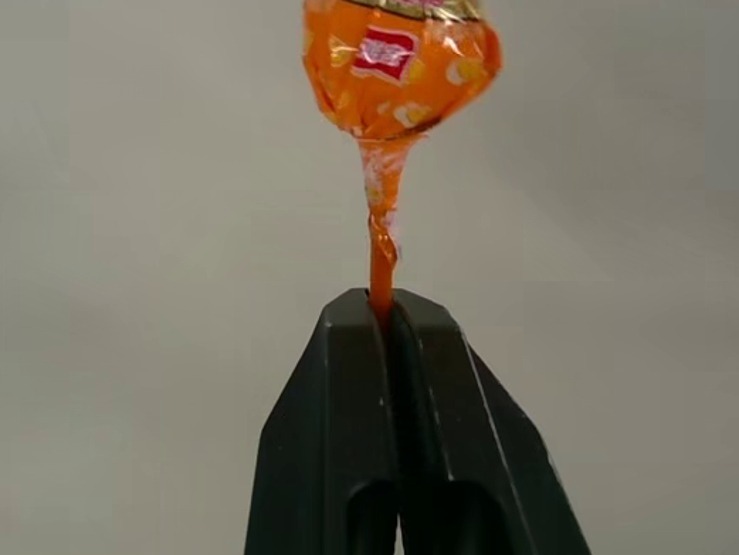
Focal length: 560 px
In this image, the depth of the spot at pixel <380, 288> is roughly four inches.
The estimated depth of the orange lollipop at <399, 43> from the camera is four inches.
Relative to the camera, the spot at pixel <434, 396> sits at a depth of three inches.
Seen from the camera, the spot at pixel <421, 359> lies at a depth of three inches.
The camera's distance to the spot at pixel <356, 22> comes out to four inches.
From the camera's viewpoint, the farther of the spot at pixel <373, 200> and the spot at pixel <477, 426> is the spot at pixel <373, 200>.
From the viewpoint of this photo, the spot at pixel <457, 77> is four inches away.
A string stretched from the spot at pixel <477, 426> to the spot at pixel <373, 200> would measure two inches.
